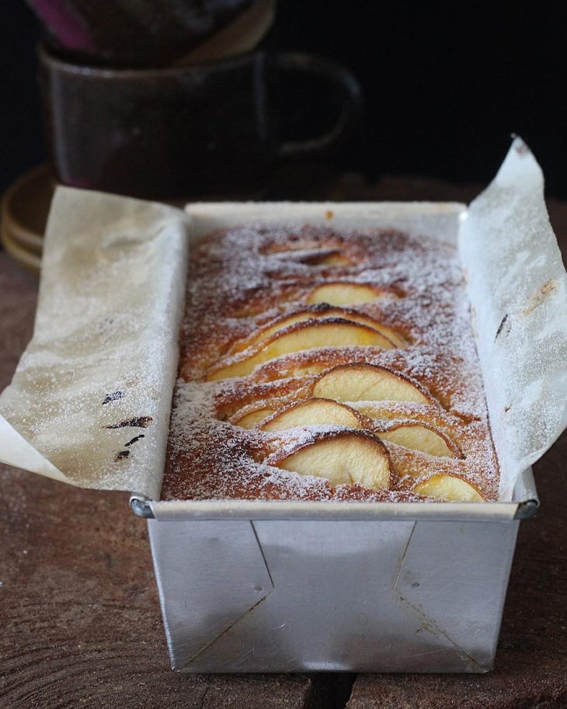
* **estimated width of the apple cake seen at [328, 370]:** 4.0 inches
* **larger item between the brown glazed mug seen at [182, 122] and the caramelized apple slice seen at [301, 342]:** the brown glazed mug
* **camera range to the brown glazed mug seen at [182, 122]:** 23.7 inches
* **the metal loaf pan span across:** 4.0 inches
* **the mug handle real width:** 1.6 inches
* **the caramelized apple slice seen at [301, 342] z distance from camera:** 19.2 inches
